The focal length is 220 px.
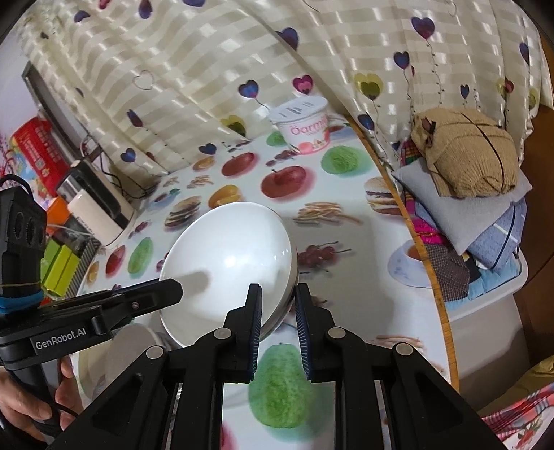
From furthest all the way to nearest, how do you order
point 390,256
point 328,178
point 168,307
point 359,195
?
1. point 328,178
2. point 359,195
3. point 390,256
4. point 168,307

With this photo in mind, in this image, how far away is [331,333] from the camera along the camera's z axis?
0.248 ft

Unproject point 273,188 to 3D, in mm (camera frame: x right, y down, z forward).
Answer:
(-6, -63, 377)

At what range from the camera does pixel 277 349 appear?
202mm

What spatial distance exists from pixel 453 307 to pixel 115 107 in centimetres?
100.2

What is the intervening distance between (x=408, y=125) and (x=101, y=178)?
0.775 m

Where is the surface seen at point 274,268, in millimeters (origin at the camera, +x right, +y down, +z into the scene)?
(-2, 32, 159)

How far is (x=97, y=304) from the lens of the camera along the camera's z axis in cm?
8.8

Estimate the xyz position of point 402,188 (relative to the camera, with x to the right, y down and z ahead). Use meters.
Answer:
(0.338, -0.102, 0.525)

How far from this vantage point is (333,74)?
33.3 centimetres

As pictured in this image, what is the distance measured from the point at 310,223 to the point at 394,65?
0.423 m

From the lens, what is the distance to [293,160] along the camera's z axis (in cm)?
41.4

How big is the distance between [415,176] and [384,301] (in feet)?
1.357

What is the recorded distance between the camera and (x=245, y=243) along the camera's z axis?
0.576 feet

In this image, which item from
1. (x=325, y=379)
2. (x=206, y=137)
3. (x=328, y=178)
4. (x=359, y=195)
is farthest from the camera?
(x=206, y=137)

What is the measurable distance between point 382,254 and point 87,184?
1.843 feet

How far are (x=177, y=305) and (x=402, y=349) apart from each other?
15.6 cm

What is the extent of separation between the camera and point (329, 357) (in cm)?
6.8

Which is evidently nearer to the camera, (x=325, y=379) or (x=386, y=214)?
(x=325, y=379)

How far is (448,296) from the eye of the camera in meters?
0.389

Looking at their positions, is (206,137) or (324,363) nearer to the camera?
(324,363)

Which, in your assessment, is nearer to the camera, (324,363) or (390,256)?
(324,363)

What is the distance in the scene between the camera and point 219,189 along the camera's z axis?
0.440 m
